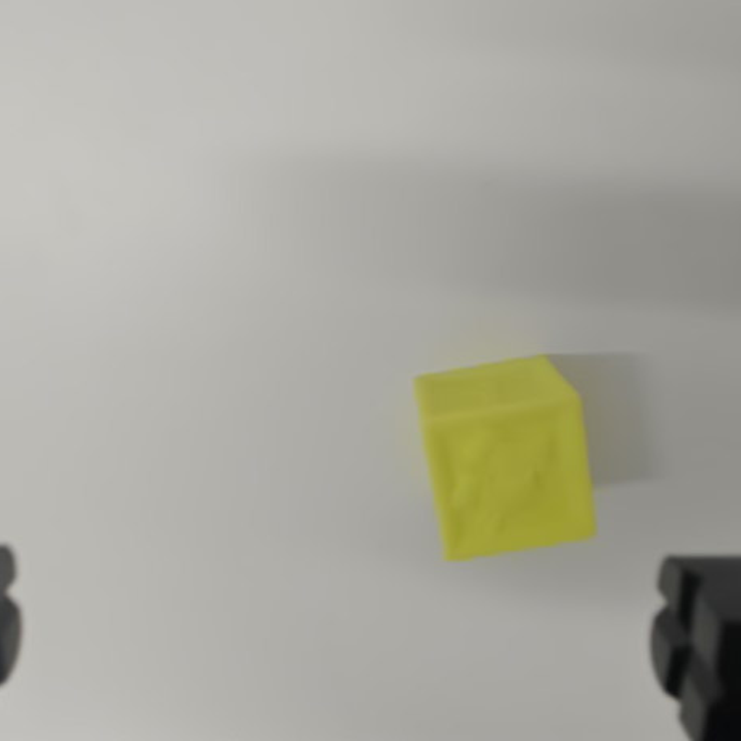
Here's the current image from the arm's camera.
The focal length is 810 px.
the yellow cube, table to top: 0.050 metres.
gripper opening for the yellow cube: 0.053 metres.
